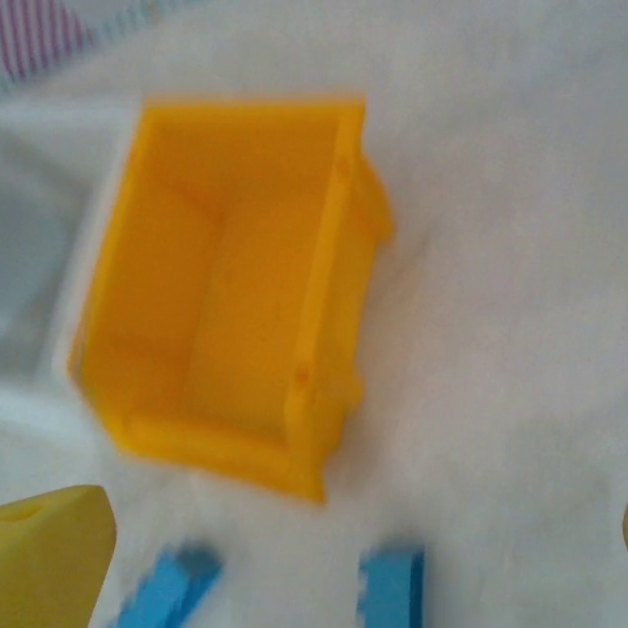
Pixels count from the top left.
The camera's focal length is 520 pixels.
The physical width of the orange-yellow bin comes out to 5.0 in.
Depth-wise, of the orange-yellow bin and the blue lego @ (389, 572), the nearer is the blue lego.
